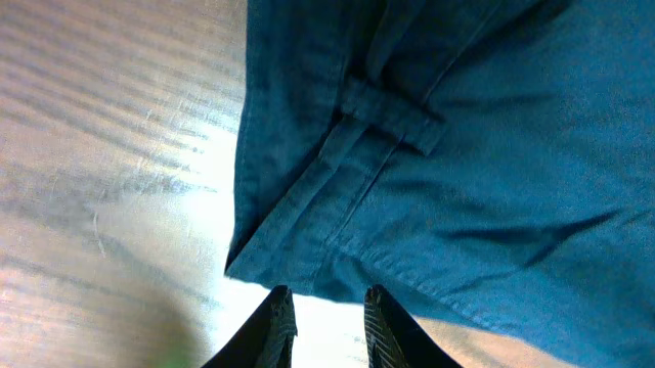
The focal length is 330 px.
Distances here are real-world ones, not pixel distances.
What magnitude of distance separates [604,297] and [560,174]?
8.7 cm

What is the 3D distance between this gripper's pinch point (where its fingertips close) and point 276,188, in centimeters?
6.9

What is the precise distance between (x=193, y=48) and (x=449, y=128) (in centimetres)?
11.1

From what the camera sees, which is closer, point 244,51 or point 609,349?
point 244,51

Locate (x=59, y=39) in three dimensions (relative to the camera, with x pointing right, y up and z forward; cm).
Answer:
(-10.2, 5.5, 12.5)

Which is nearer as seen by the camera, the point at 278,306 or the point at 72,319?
the point at 278,306

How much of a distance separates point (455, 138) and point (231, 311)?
14.4 centimetres

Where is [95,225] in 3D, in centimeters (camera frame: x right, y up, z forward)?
(-11.0, -1.9, 15.5)

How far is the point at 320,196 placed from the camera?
15.4cm

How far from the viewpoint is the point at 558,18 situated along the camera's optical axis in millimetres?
131

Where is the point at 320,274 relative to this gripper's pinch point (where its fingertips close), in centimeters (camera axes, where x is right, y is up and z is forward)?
(-0.3, -1.2, 7.4)

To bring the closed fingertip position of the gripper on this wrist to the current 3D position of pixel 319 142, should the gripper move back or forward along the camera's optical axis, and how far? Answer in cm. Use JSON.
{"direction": "forward", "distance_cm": 5.0}

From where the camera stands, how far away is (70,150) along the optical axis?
141mm

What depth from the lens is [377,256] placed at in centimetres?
16.4

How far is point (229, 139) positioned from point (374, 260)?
0.293 ft

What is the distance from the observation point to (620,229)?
17.0 cm

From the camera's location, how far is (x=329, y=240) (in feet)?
0.53

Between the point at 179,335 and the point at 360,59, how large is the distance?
17.2 cm

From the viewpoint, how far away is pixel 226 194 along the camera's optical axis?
0.500ft

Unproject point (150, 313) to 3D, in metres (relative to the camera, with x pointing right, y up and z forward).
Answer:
(-0.095, -0.069, 0.176)

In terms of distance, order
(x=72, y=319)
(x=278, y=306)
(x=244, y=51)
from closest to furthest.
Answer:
(x=278, y=306) < (x=244, y=51) < (x=72, y=319)

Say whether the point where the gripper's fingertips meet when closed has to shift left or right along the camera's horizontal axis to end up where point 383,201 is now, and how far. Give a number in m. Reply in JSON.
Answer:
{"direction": "right", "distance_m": 0.026}

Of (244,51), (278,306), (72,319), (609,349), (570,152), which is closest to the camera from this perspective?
(278,306)

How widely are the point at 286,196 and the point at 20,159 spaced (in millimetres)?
114

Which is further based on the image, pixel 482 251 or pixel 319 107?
pixel 482 251

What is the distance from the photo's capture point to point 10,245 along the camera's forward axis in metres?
0.16

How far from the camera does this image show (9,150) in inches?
5.49
